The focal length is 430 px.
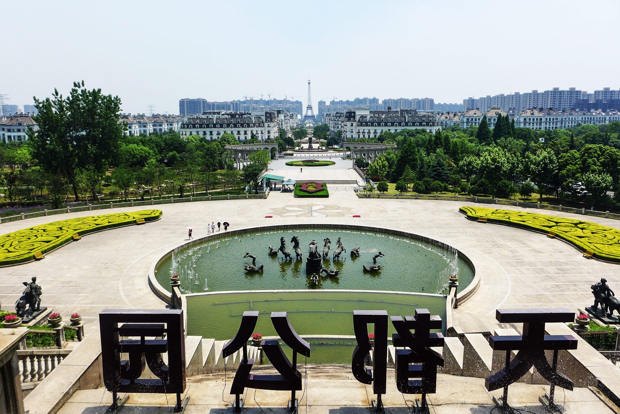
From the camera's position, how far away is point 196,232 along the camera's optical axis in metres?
38.8

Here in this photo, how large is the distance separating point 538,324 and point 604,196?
4551 cm

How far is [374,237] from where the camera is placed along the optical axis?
3725 centimetres

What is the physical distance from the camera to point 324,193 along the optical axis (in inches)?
2282

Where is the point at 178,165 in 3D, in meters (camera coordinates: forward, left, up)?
(64.00, 19.34, 6.06)

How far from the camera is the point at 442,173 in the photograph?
211ft

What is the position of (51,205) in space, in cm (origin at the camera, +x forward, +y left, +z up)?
(5169, 3075, 17)

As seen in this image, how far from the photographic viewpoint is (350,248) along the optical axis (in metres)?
33.9

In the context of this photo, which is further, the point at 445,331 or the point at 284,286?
the point at 284,286

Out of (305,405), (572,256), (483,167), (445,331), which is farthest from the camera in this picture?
(483,167)

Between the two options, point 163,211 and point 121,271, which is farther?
point 163,211

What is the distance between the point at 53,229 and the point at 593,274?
4178cm

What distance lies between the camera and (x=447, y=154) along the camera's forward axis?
7969 cm

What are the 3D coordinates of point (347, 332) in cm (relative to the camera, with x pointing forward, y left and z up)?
(2031, -176, -588)

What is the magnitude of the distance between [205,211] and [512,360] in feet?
135

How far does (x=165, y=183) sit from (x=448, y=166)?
143 ft

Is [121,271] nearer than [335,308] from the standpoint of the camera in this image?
No

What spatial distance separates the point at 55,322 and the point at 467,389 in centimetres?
1627

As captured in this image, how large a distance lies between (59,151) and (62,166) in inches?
72.4

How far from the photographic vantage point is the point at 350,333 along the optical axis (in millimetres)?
20297

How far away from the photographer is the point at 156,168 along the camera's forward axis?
5866cm

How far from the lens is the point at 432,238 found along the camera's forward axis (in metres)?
35.2

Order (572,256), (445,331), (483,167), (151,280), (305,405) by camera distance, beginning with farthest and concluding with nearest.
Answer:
(483,167) > (572,256) > (151,280) > (445,331) > (305,405)
